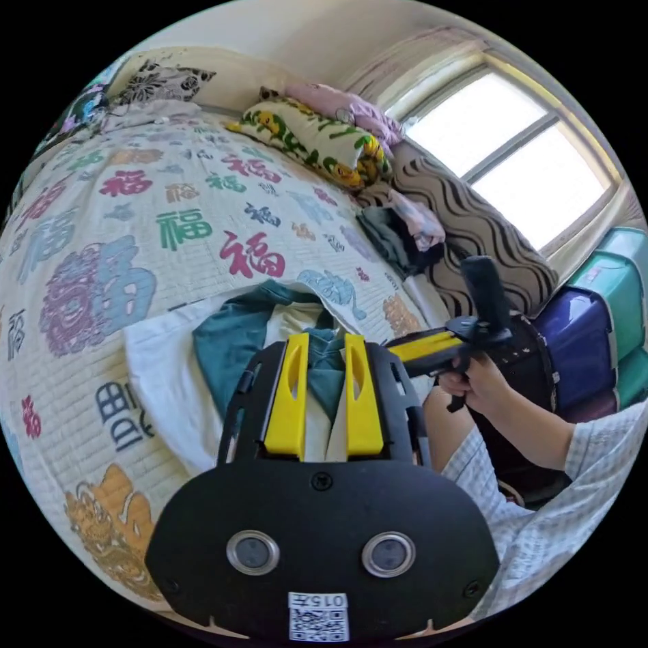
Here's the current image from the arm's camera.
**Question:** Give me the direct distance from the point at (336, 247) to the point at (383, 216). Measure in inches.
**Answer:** 16.2 in

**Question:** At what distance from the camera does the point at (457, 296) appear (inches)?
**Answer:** 33.0 in

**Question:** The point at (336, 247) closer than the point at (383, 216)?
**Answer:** Yes

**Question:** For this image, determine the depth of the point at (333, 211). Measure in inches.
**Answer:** 26.8 in

